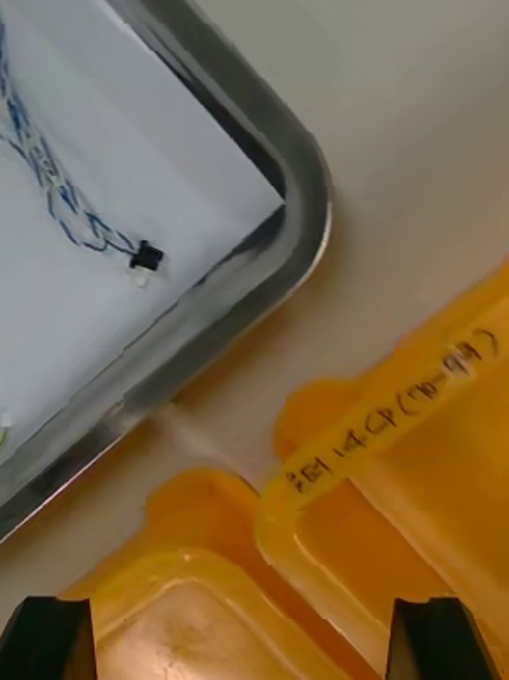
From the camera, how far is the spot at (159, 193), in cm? 24.7 centimetres.
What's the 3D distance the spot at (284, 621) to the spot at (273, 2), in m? 0.215 metres.
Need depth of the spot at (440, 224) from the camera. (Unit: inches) 9.9 inches.
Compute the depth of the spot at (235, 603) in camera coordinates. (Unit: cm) 22.9 centimetres.
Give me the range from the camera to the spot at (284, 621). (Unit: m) 0.231 metres.
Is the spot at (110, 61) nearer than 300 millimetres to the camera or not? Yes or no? Yes.
